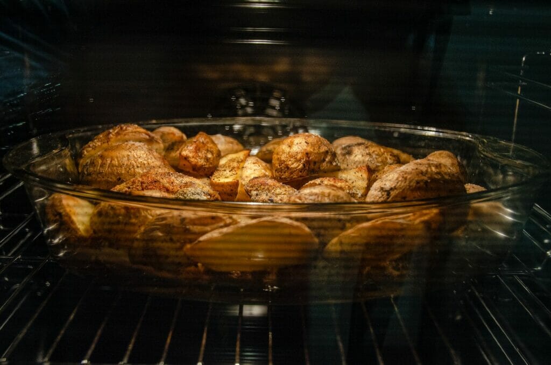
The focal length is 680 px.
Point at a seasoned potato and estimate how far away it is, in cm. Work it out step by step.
Location: (255, 246)
Edges: (185, 252), (317, 240)
Apparent span = √((317 - 185)² + (252 - 240)²) = 133 px
True span ≈ 7.7 cm
Distance from the camera = focal length · true span / apparent span = 680 · 7.7 / 133 = 39.4 cm
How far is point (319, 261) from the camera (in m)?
0.405
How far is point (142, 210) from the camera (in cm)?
40.5
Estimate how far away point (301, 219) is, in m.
0.395
